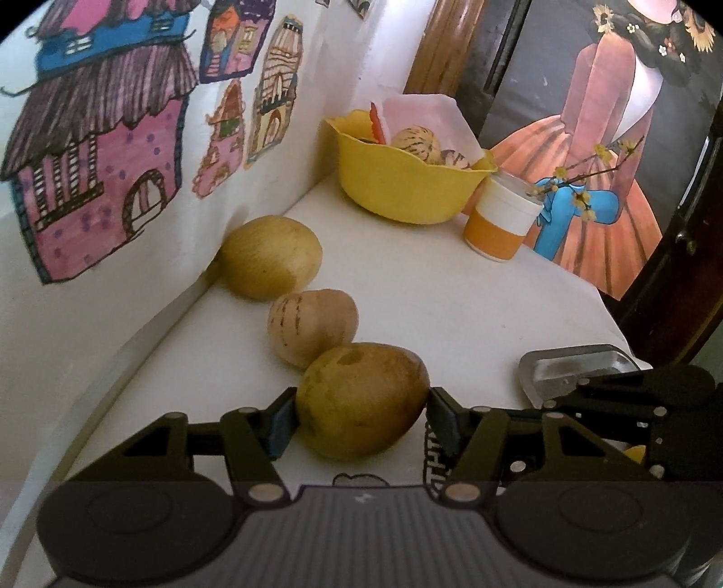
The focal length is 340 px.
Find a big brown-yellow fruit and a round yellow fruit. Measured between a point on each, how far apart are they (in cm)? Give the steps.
Big brown-yellow fruit: pixel (362, 395), depth: about 12.8 cm
Round yellow fruit: pixel (312, 321), depth: about 16.2 cm
Gap in the image plane: about 3.7 cm
Depth gap = 16.2 - 12.8 = 3.4 cm
Total distance = sqrt(gap in the image plane^2 + depth gap^2) = sqrt(3.7^2 + 3.4^2) = 5.0 cm
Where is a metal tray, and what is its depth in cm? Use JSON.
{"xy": [548, 374], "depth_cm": 24.3}
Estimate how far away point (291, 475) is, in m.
0.137
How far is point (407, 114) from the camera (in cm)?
32.2
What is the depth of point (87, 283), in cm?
8.7
